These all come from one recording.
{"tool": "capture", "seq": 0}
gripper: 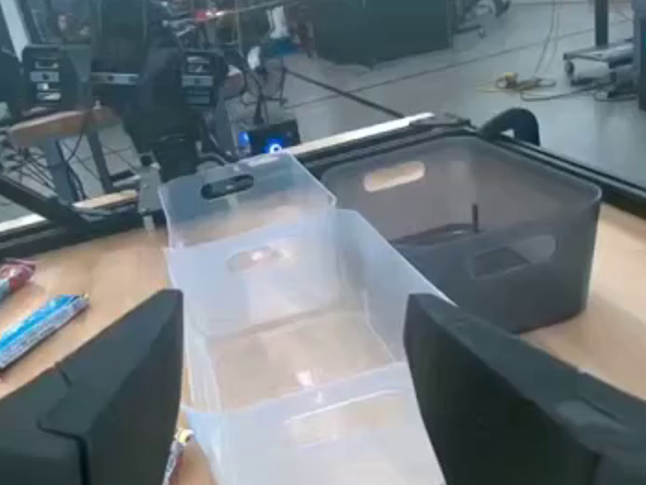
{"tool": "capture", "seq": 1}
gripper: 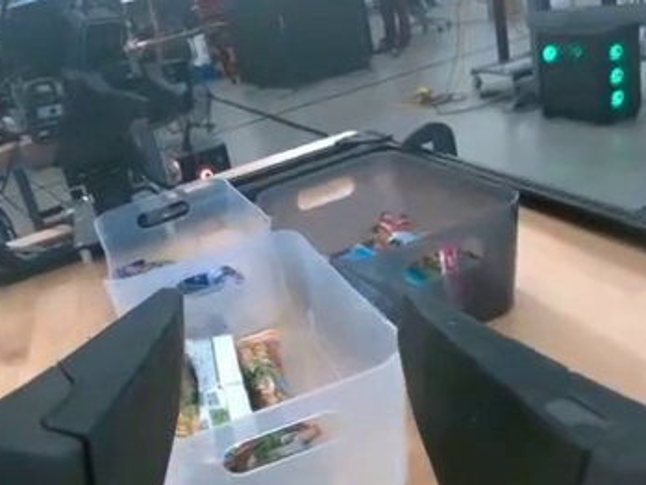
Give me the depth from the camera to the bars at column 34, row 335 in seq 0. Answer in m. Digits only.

0.497

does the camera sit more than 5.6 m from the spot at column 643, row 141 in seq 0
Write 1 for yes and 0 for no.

0

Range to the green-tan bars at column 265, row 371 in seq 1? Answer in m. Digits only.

0.381

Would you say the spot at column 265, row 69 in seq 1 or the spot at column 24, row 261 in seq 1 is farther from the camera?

spot at column 265, row 69 in seq 1

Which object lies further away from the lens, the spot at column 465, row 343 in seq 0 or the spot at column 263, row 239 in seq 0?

spot at column 263, row 239 in seq 0

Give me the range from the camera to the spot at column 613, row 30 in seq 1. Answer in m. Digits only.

3.925

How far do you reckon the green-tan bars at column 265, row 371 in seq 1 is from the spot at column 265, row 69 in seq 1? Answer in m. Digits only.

4.336

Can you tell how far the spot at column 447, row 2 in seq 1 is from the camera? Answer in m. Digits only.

4.833

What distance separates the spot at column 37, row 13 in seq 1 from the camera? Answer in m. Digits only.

0.547

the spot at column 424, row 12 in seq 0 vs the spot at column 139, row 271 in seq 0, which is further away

spot at column 424, row 12 in seq 0

